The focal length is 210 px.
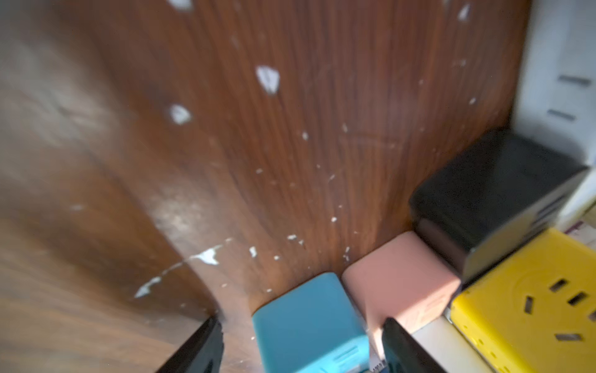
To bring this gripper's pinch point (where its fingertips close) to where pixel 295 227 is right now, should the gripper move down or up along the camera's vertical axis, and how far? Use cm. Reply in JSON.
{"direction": "up", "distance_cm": 3.6}

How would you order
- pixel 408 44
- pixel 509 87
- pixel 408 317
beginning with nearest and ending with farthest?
pixel 408 44, pixel 509 87, pixel 408 317

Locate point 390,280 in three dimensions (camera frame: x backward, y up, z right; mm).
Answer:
(-99, -41, 45)

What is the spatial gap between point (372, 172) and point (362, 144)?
0.015m

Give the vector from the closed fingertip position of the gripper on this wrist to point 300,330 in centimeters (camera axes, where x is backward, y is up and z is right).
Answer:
(0.4, -0.8, 0.1)

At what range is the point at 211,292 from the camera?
84 mm

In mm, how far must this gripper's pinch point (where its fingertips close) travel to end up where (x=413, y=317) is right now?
59

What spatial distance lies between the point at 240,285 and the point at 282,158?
5.8 cm

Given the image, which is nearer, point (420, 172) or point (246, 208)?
point (246, 208)

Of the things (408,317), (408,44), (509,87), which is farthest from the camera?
(408,317)

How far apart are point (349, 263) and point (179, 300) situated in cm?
8.2

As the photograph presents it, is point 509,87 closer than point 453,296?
Yes

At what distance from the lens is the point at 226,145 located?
0.052 metres

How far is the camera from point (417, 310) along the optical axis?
3.82 inches

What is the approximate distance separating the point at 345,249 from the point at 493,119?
80 mm

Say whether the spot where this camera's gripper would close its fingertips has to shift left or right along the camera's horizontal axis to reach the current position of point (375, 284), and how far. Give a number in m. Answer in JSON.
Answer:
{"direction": "right", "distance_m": 0.037}

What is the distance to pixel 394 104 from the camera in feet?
0.206

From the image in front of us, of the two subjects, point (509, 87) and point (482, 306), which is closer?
point (509, 87)

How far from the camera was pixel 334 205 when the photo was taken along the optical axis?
0.265 ft

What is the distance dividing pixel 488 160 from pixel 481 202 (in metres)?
0.018

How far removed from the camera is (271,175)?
6.2cm

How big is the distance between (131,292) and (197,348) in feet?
0.094

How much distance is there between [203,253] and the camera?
7.0cm

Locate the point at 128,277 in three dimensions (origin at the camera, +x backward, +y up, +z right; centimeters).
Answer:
(-6.5, -2.6, -5.3)

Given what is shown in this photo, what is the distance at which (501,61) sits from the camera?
0.068 metres

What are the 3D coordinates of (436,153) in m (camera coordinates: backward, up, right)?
(-0.085, 0.014, 0.057)

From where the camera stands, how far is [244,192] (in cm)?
6.2
